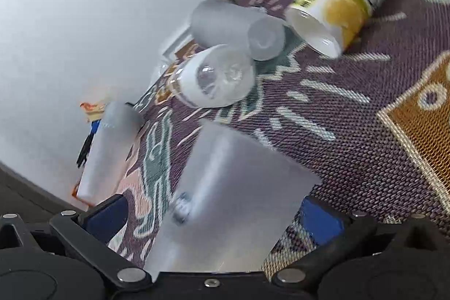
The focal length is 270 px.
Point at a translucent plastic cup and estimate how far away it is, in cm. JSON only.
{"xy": [239, 193], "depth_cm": 13.8}
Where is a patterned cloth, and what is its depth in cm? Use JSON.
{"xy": [393, 122], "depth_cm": 15.0}
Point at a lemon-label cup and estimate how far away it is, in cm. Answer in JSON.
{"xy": [329, 13], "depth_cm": 18.7}
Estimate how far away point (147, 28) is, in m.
1.707
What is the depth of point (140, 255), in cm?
28.2
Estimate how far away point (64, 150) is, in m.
2.245
